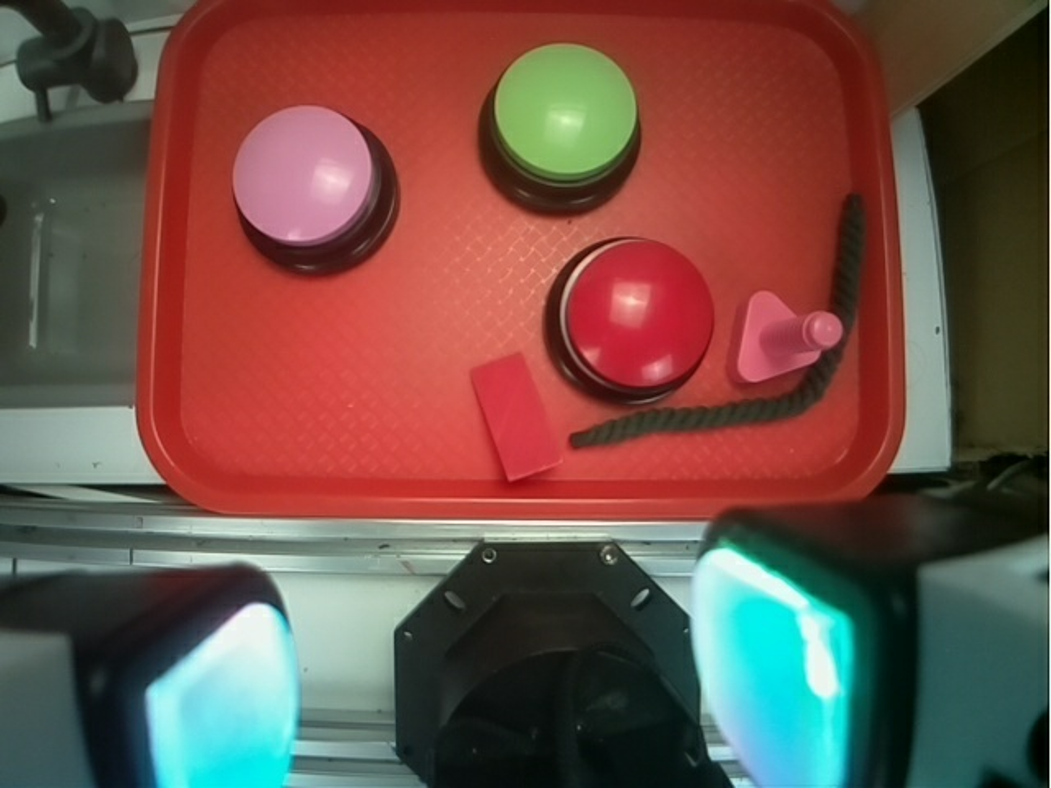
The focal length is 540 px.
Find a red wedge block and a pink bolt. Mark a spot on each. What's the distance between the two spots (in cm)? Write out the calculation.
Red wedge block: at (514, 416), depth ≈ 28.3 cm
Pink bolt: at (785, 337), depth ≈ 26.9 cm
Difference in the image plane ≈ 14.2 cm
Depth difference = 28.3 - 26.9 = 1.4 cm
Total distance = √(difference in the image plane² + depth difference²) = √(14.2² + 1.4²) = 14.3 cm
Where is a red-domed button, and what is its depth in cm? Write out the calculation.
Position in the image: (637, 312)
Edges: (576, 272), (698, 359)
Span in pixels = √((698 - 576)² + (359 - 272)²) = 150 px
Physical span ≈ 7.3 cm
Depth = focal length · physical span / span in pixels = 540 · 7.3 / 150 = 26.3 cm
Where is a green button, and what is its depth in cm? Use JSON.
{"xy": [567, 110], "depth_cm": 26.0}
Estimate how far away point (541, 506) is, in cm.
27.6
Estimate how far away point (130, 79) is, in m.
0.29
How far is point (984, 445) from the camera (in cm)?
29.0
